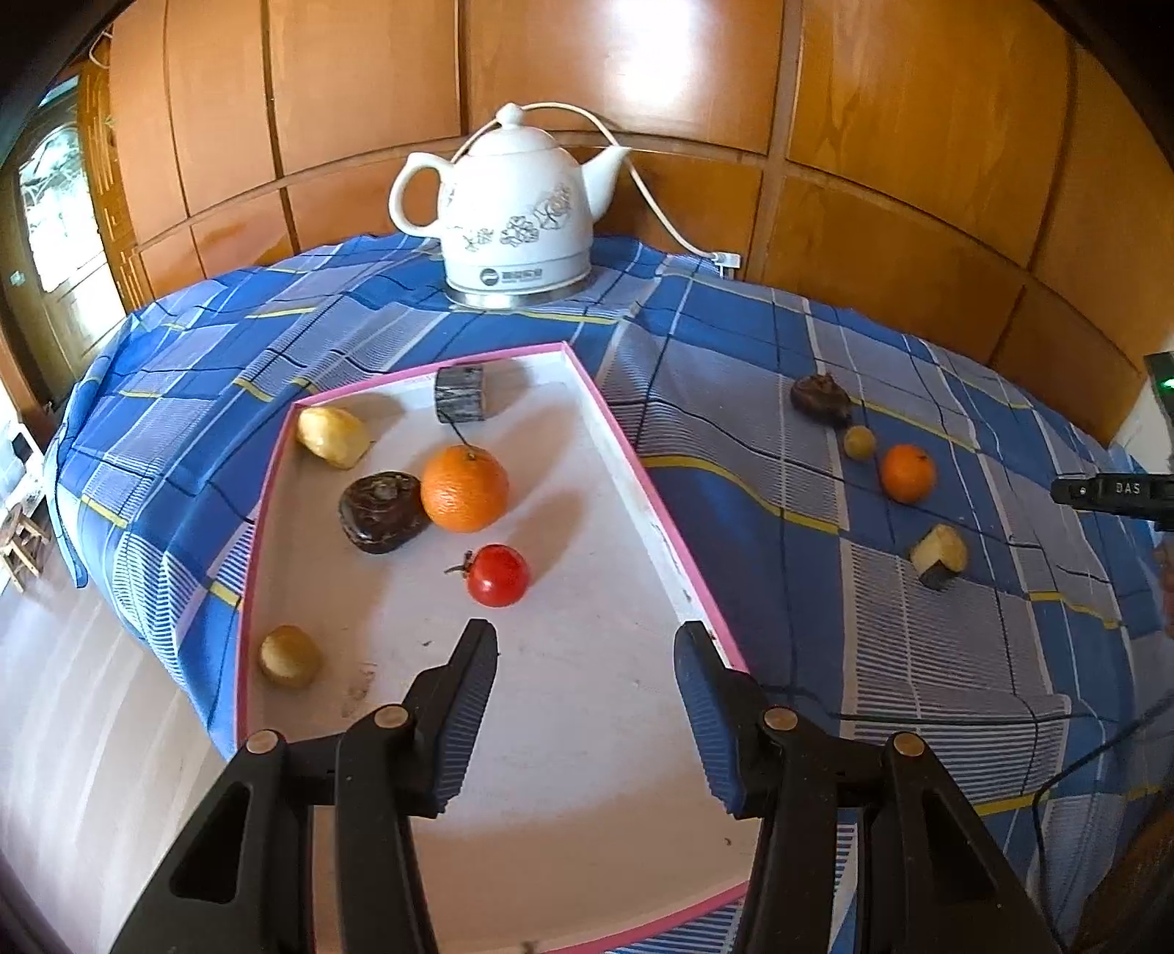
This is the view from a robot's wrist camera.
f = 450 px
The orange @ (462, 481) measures 1.6 inches across.
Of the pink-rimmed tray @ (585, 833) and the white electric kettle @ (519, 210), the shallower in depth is the pink-rimmed tray.
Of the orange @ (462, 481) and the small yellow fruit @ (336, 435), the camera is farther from the small yellow fruit.
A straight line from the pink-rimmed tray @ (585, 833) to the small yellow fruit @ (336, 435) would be 9.4 inches long.
